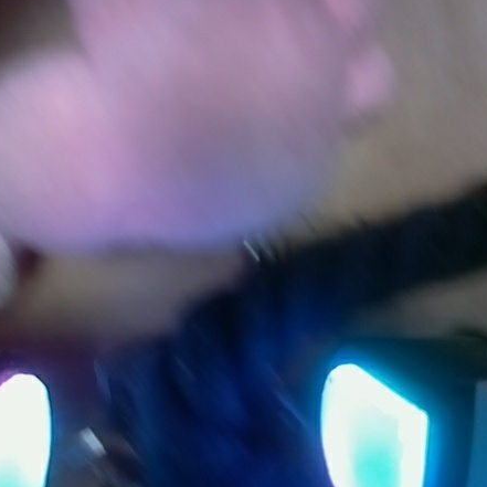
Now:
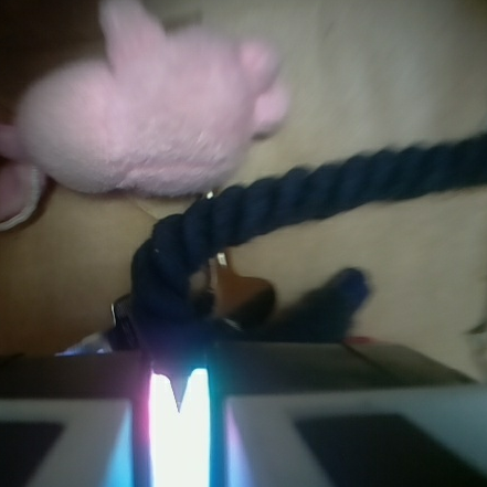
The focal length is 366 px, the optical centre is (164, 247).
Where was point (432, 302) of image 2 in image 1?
out of view
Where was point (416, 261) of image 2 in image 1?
out of view
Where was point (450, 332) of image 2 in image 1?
out of view
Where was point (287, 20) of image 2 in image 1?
out of view
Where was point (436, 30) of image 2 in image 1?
out of view
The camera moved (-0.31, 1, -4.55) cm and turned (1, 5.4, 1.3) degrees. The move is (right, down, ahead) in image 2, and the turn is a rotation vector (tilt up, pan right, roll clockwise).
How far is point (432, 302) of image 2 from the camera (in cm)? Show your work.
Same point in image 1: out of view, so can't triangulate
Depth ≈ 13.1 cm
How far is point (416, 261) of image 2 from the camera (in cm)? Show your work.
Same point in image 1: out of view, so can't triangulate
Depth ≈ 12.8 cm
